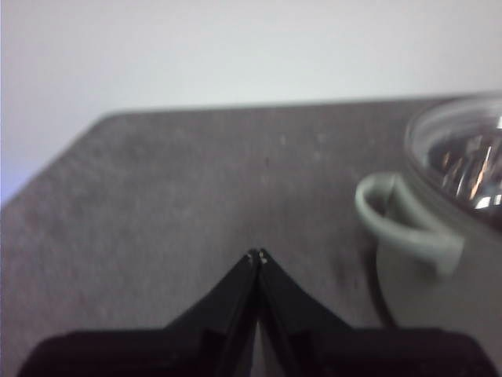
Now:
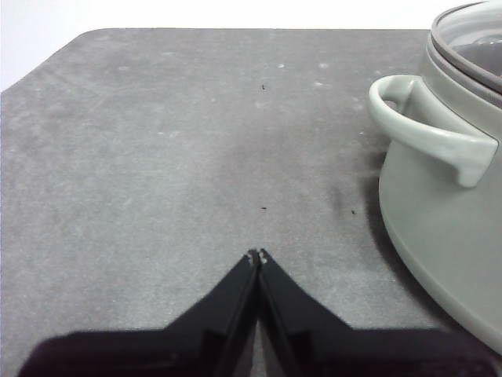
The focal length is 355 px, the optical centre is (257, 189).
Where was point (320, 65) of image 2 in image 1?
[319, 139]
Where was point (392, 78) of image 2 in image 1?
[375, 177]
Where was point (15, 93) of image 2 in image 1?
[42, 178]
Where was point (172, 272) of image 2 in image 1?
hidden
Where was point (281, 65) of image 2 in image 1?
[283, 141]
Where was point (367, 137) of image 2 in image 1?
hidden
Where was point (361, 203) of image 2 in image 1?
[362, 276]
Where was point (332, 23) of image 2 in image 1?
[328, 98]
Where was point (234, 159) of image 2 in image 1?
[243, 236]
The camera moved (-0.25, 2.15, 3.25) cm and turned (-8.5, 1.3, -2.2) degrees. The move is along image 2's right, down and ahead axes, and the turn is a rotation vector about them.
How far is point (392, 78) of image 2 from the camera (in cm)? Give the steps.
Same point in image 1: (375, 177)
Lens distortion: small
Corrected for the turn = (375, 177) rotated by (8.5, -1.3, 2.2) degrees = (369, 128)
Parallax in y = 128 - 78 = 50 px
Pixels from centre = 128 - 189 = -61 px
Depth = (focal length * move down - pixels from centre * move ahead) / parallax = (355 * 2.15 - (-61) * 3.25) / 50 = (763.25 - (-198.25)) / 50 = 961.5 / 50 = 19.2 cm
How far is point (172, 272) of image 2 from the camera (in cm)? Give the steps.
Same point in image 1: hidden, so can't triangulate
Depth: about 24.5 cm
